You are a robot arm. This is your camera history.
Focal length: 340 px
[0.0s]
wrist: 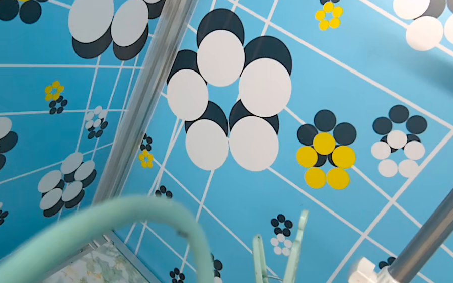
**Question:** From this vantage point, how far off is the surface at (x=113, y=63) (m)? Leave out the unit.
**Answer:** 0.554

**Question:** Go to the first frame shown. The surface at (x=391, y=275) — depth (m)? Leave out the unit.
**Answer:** 0.340

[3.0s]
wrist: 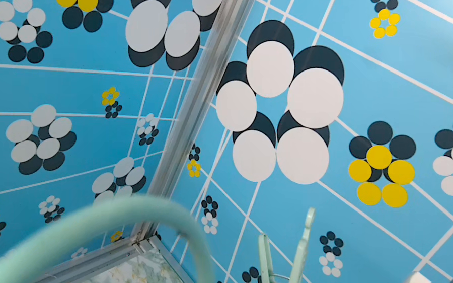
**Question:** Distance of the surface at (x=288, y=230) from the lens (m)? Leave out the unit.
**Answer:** 0.622

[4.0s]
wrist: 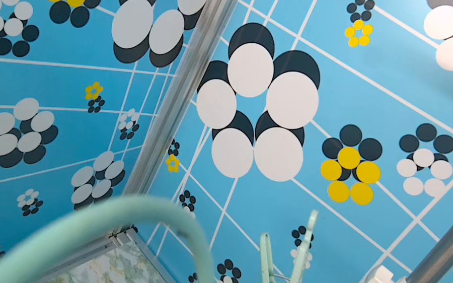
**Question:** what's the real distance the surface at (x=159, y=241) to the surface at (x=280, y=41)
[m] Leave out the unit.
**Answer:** 0.483

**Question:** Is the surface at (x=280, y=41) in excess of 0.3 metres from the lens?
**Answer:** yes

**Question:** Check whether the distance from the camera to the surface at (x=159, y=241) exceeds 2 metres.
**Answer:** no

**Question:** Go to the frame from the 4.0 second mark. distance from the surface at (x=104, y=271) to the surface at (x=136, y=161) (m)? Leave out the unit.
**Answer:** 0.224

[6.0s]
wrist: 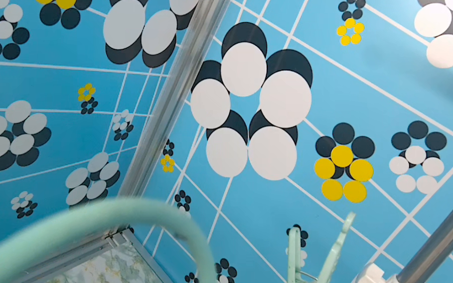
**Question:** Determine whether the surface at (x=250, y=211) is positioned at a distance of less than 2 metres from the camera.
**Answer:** yes

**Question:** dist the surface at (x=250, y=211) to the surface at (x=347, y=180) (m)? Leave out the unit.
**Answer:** 0.182

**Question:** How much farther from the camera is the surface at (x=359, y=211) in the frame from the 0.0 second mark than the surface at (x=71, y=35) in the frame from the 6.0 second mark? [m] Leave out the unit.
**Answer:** 0.105

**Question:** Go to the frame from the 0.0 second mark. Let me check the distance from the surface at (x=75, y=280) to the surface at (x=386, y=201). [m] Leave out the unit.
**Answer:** 0.554

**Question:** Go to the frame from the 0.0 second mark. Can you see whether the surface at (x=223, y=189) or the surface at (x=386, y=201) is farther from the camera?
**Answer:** surface at (x=223, y=189)

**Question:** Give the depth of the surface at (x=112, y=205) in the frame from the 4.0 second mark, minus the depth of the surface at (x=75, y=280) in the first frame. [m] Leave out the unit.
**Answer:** -0.569

